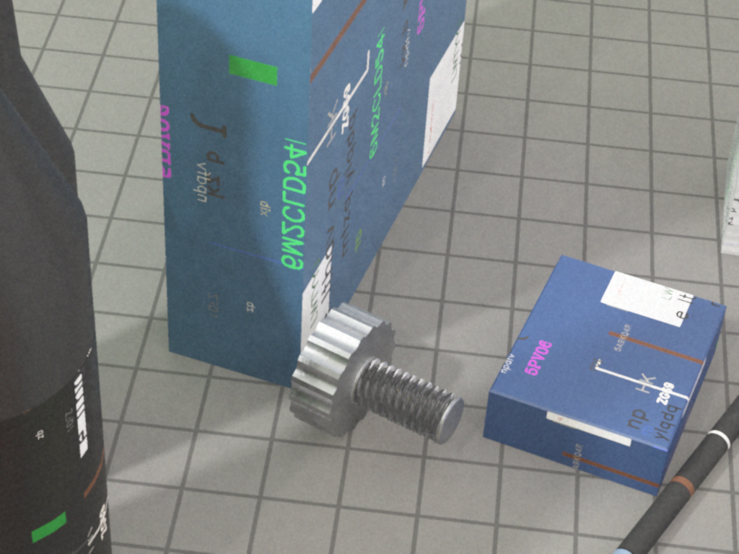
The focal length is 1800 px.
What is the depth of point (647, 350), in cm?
69.1
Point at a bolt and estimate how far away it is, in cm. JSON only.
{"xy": [365, 380], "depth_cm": 66.8}
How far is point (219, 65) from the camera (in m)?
0.61
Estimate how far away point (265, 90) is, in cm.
61.1
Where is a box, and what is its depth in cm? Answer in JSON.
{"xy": [605, 374], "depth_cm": 68.0}
